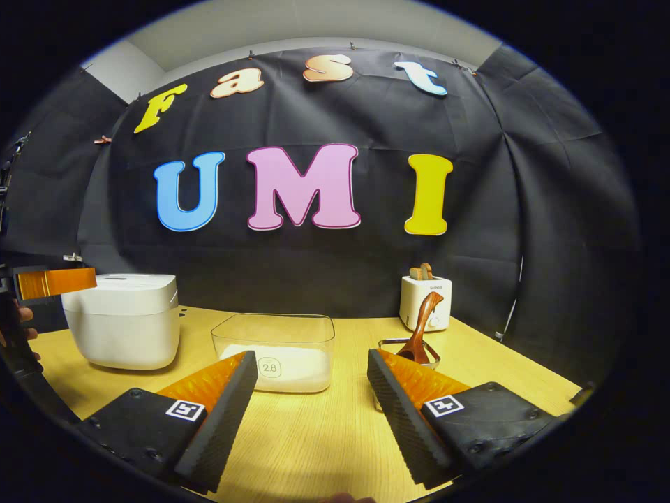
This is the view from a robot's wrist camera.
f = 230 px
Which of the cooker at pixel x=124, y=318 and the spot at x=384, y=210 is at the front, depth-wise?
The cooker at pixel x=124, y=318.
What depth would a depth sensor at the camera report for the white toaster at pixel x=411, y=298? (in metres) Roughly is fine.
Approx. 0.62 m.
Please tell me the depth of the spot at x=278, y=362 as seen from the camera. (in metres) Roughly is fine.
Approx. 0.27 m.
Is the spot at x=455, y=124 less than 0.4 m away from where the picture was taken? Yes or no?
No.
the depth at the spot at x=407, y=239? (in metres) Roughly is fine.
Approx. 0.71 m.
